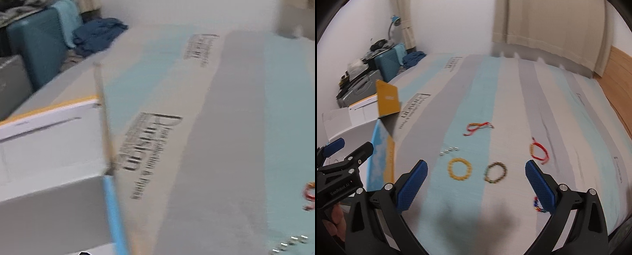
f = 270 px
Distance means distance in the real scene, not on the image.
Q: Judging from the image, how far is the spot at pixel (216, 36) from the spot at pixel (132, 227)?
A: Roughly 87.5 centimetres.
Q: Range to the spot at pixel (225, 164)?
A: Roughly 44.8 centimetres.
Q: If you measured straight from the spot at pixel (283, 153) to the spot at pixel (225, 164) with a ruler, what would you get?
A: Roughly 11.8 centimetres.
Q: I want to know how far the spot at pixel (51, 174) is from the spot at pixel (301, 33).
A: Roughly 112.3 centimetres.
Q: I'd like the distance from the camera to the spot at pixel (283, 153).
A: Roughly 45.6 centimetres.
Q: Tell me how far into the scene the spot at pixel (51, 174) sits, measured from the camera.
A: Roughly 47.7 centimetres.
